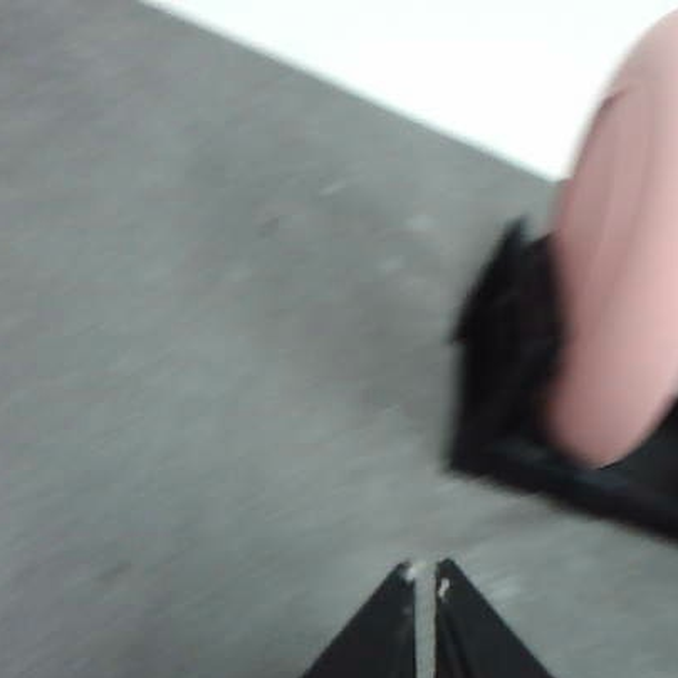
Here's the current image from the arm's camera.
gripper pushed 7 centimetres where it points... still short of the pink plate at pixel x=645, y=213?
Answer: Yep.
side-to-side offset of the pink plate from fingertips
Answer: 7.5 centimetres right.
Is the pink plate higher or lower than the gripper's aim point in the wrist camera, and by what distance?
Answer: 4.0 centimetres up.
